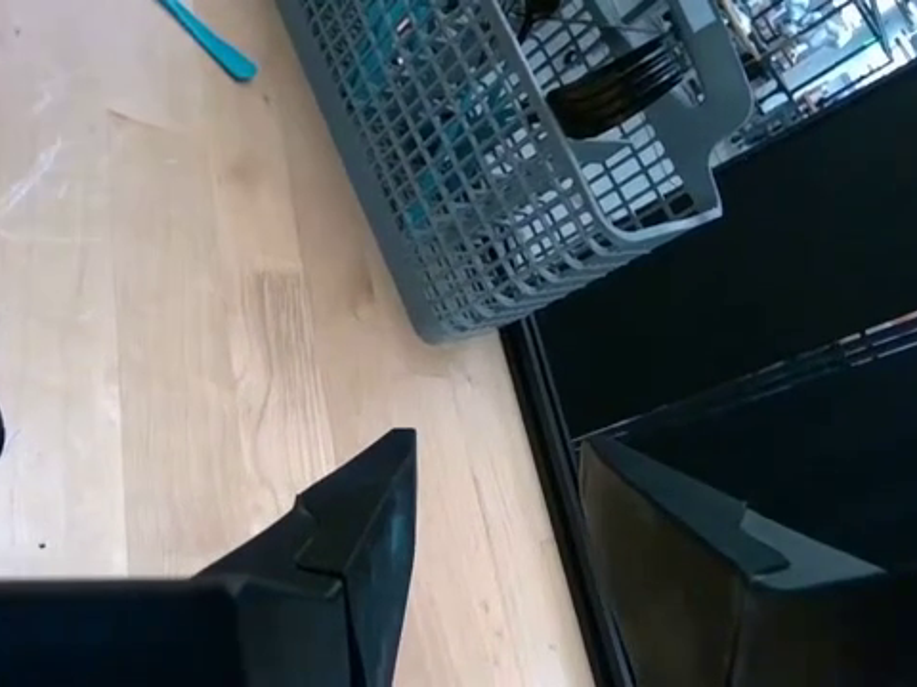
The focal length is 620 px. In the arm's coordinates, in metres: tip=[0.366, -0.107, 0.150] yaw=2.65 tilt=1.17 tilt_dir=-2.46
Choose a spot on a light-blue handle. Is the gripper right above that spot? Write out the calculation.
Light-blue handle: at (239, 67)
Going straight down, the gripper lands at: (146, 617)
Offset right in the image: about -0.036 m (measured parallel to the ground, though from here the point appears right of the landing spot)
Offset up in the image: about 0.278 m
Image right, in the arm's axes = (cos(yaw), sin(yaw)) = (cos(2.65), sin(2.65)) = (-0.882, 0.472)
Image up, in the arm's axes = (-sin(yaw), cos(yaw)) = (-0.472, -0.882)
Move = offset right * image right + offset up * image up = -0.036 * (-0.882, 0.472) + 0.278 * (-0.472, -0.882) = (-0.099, -0.262) m
New position = tip + move = (0.366, -0.107) + (-0.099, -0.262) = (0.267, -0.369) m
Distance to move = sqrt((-0.099)^2 + (-0.262)^2) = 0.280 m
Lined up (within 0.02 m)? 0.280 >= 0.02, so no
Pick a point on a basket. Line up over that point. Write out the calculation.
Basket: at (511, 208)
Going straight down, the gripper lands at: (146, 617)
Offset right in the image: about 0.094 m
Offset up in the image: about 0.197 m
Image right, in the arm's axes = (cos(yaw), sin(yaw)) = (cos(2.65), sin(2.65)) = (-0.882, 0.472)
Image up, in the arm's axes = (-sin(yaw), cos(yaw)) = (-0.472, -0.882)
Move = offset right * image right + offset up * image up = 0.094 * (-0.882, 0.472) + 0.197 * (-0.472, -0.882) = (-0.176, -0.129) m
New position = tip + move = (0.366, -0.107) + (-0.176, -0.129) = (0.190, -0.236) m
Distance to move = sqrt((-0.176)^2 + (-0.129)^2) = 0.218 m
Lined up to begin with (within 0.02 m)? 0.218 >= 0.02, so no
